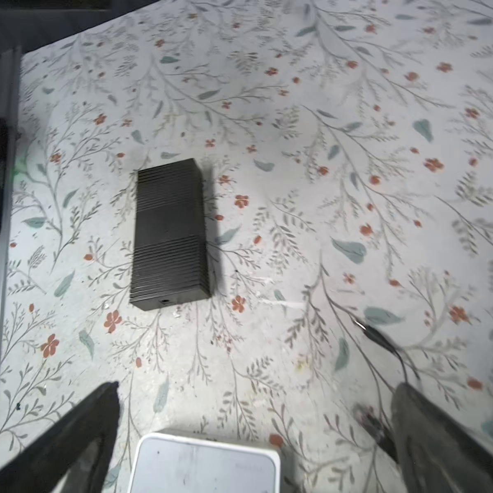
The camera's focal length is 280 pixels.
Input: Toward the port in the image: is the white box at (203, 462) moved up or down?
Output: up
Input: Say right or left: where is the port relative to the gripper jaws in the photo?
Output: left
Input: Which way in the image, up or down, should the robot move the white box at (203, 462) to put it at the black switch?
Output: up
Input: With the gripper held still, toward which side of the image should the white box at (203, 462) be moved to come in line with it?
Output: right
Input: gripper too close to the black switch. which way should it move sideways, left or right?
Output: right
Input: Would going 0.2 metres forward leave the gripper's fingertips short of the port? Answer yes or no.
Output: No.
